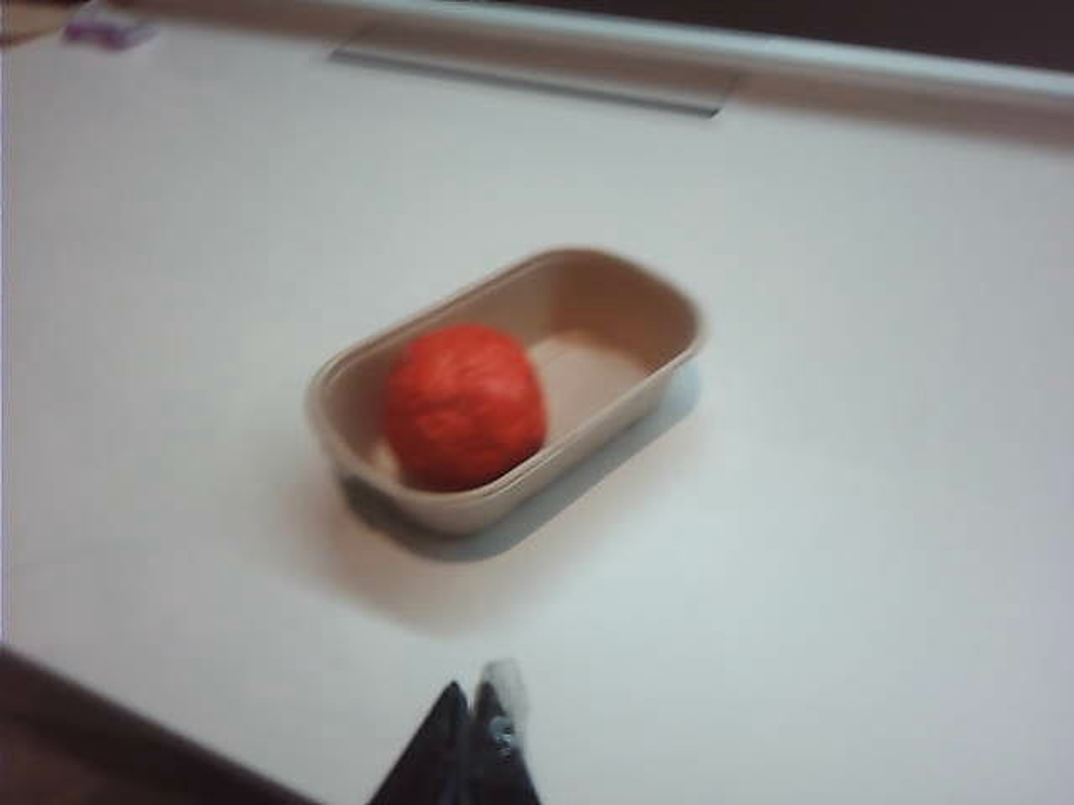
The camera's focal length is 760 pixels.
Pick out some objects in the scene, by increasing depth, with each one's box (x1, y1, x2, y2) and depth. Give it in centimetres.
1. red ball: [383, 324, 547, 491], 30.9 cm
2. beige rectangular bowl: [307, 250, 703, 533], 41.7 cm

